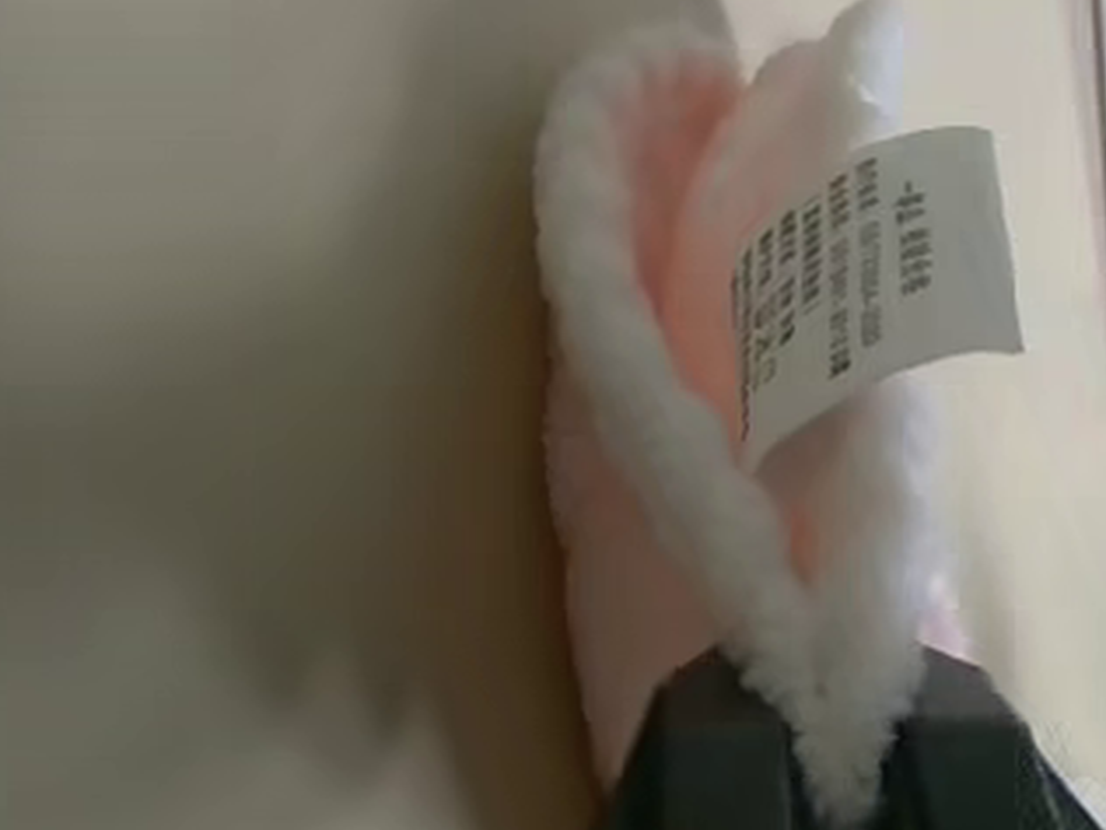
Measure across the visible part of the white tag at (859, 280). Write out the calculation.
Actual span ≈ 2.1 cm
Opposite edges: (735, 329), (1006, 223)
Span in the image = √((1006 - 735)² + (329 - 223)²) = 291 px
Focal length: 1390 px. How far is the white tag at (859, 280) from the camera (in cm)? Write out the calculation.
Distance from the camera = focal length × actual span / span in the image = 1390 × 2.1 / 291 = 10.0 cm
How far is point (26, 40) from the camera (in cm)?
7.0
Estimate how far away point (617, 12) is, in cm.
13.1
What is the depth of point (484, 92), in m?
0.108
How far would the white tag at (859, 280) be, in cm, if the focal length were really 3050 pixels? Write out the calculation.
Distance from the camera = focal length × actual span / span in the image = 3050 × 2.1 / 291 = 22.0 cm
